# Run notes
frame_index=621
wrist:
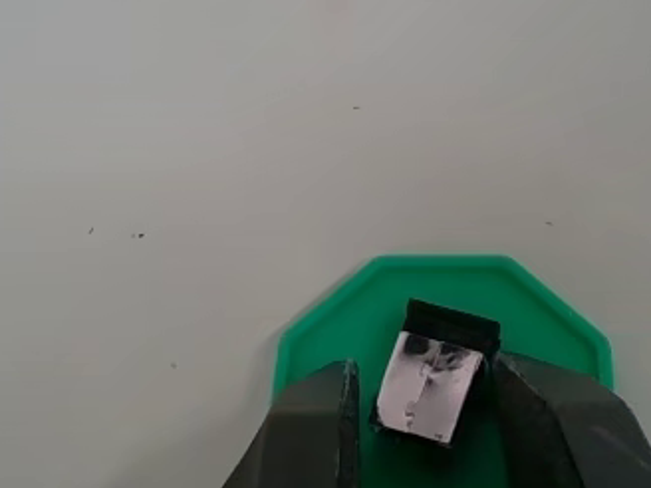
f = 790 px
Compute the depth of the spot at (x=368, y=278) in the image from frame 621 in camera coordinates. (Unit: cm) 11.6 cm
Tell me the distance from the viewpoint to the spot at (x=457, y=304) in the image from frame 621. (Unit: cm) 11.1 cm
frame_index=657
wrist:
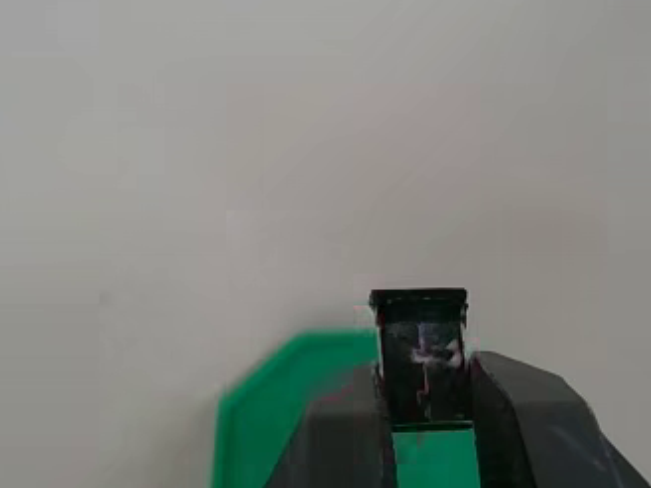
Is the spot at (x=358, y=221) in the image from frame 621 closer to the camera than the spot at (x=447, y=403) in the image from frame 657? no
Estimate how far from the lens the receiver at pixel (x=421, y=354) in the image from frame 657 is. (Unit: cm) 9.9 cm
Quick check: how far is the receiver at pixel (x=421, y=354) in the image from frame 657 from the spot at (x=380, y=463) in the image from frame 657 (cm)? 3.1 cm
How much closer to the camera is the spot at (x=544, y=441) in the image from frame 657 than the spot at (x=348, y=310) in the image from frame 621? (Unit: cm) 4.3 cm
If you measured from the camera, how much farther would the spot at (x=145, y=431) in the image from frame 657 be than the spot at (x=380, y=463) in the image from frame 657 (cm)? 6.6 cm
